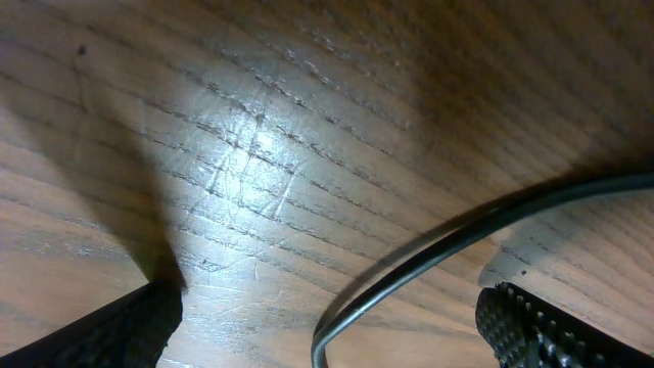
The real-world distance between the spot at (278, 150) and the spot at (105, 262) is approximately 59 mm.
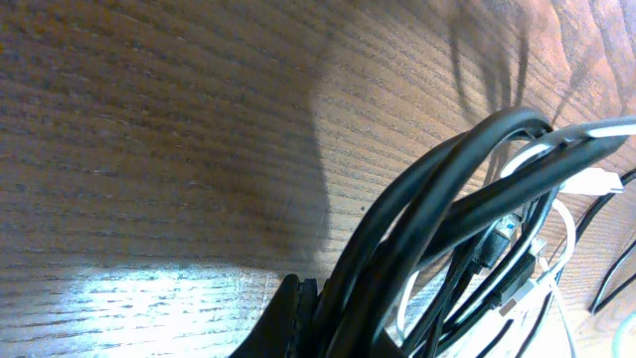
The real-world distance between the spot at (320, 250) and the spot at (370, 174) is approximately 30 mm.
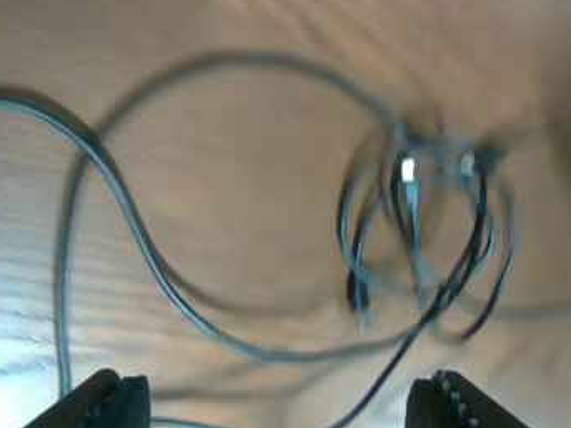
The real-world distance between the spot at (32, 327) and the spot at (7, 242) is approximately 41 mm.
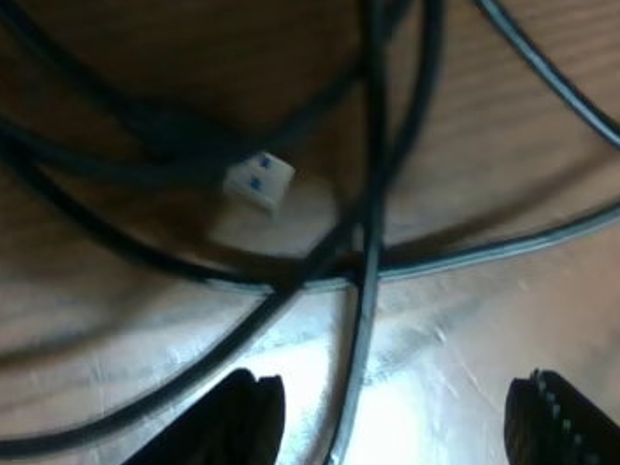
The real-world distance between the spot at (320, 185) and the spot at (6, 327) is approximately 74 mm.
